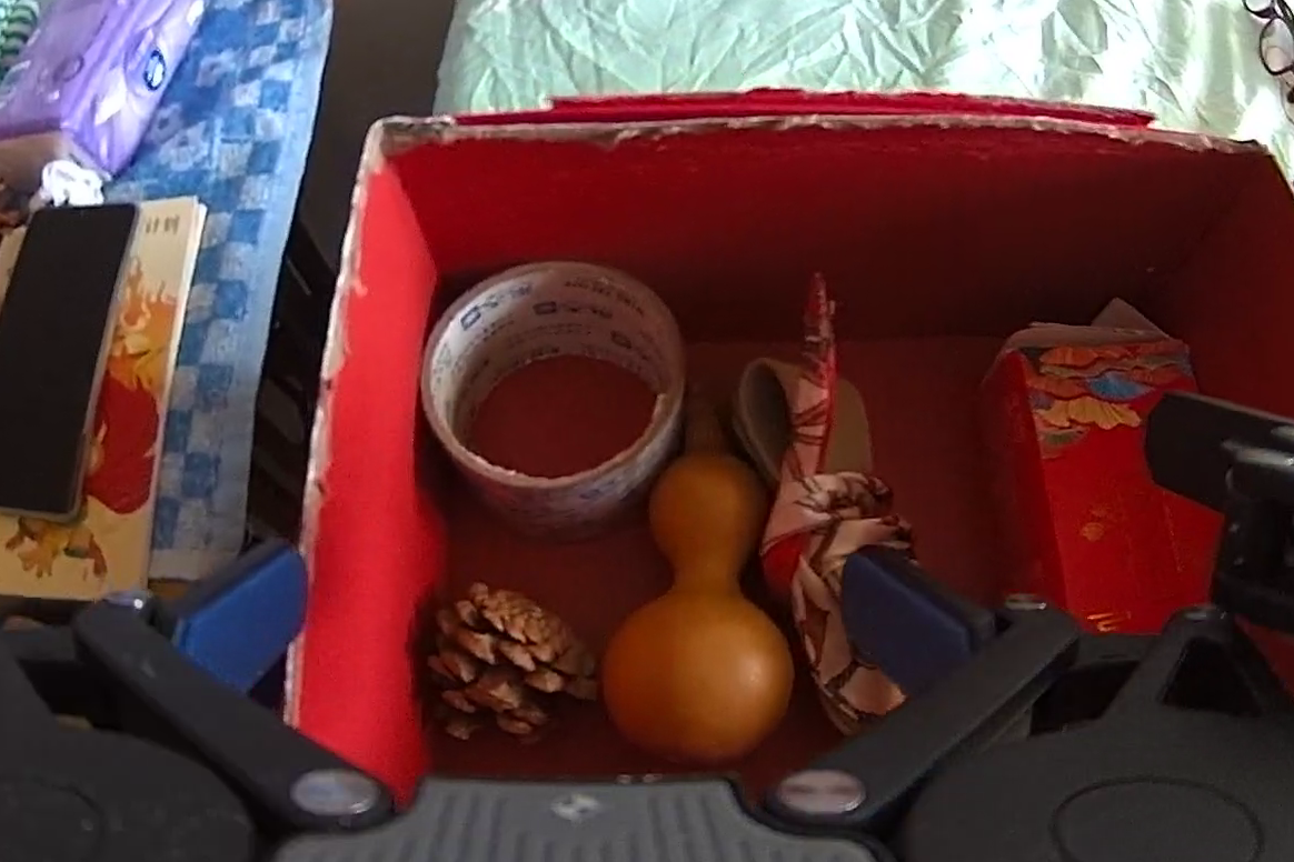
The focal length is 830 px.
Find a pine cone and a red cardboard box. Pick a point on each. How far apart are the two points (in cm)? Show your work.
Pine cone: pixel (504, 651), depth ≈ 22.3 cm
Red cardboard box: pixel (955, 224), depth ≈ 24.9 cm
Gap across the image ≈ 19.1 cm
Depth gap = 24.9 - 22.3 = 2.6 cm
Distance = sqrt(gap across the image^2 + depth gap^2) = sqrt(19.1^2 + 2.6^2) = 19.3 cm
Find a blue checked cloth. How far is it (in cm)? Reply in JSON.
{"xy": [226, 140], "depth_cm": 41.1}
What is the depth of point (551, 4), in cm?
43.1
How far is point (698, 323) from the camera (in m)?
0.311
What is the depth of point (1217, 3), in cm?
41.4
